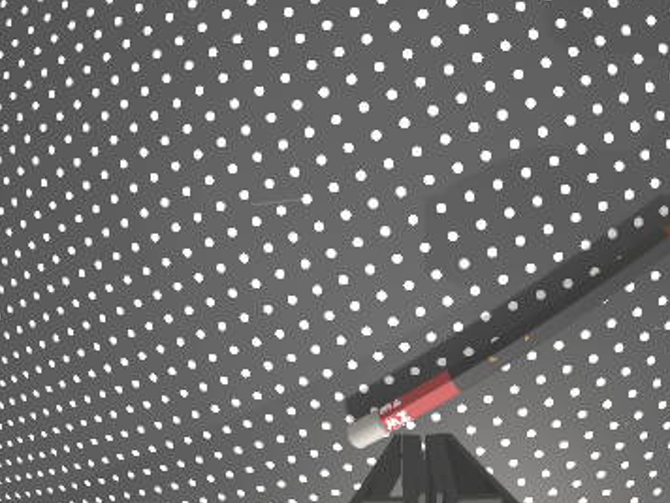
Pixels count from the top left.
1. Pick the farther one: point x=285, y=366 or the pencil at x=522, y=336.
My answer is point x=285, y=366.
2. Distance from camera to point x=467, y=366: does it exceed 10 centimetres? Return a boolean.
True
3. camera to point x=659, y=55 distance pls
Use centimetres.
Its depth is about 16.1 centimetres.
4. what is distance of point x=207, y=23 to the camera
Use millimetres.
It's 190 millimetres away.
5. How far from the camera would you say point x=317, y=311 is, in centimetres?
The camera is 20.5 centimetres from point x=317, y=311.
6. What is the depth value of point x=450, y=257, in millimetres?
It's 191 millimetres away.
